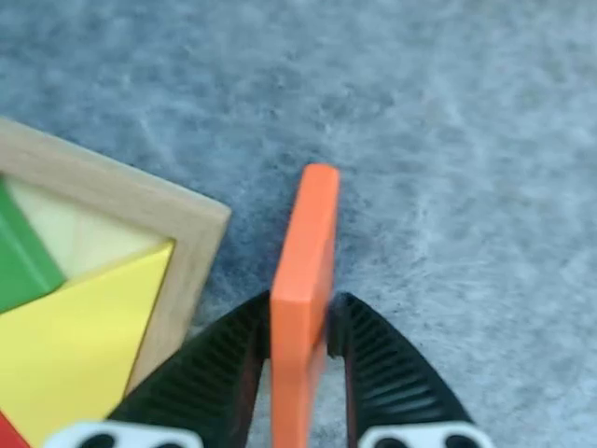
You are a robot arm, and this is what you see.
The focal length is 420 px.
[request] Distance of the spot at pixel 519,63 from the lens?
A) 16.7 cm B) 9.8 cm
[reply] B)
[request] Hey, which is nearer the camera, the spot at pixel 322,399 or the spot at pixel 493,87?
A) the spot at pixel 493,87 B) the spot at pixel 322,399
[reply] A)
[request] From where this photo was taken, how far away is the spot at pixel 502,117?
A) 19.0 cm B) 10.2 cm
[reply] B)
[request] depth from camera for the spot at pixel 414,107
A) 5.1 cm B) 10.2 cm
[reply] B)
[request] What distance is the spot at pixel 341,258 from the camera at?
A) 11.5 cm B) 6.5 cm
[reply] A)
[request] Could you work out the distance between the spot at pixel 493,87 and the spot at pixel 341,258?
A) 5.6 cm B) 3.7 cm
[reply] A)
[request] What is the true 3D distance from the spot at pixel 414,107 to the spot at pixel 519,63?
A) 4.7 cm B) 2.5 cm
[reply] B)
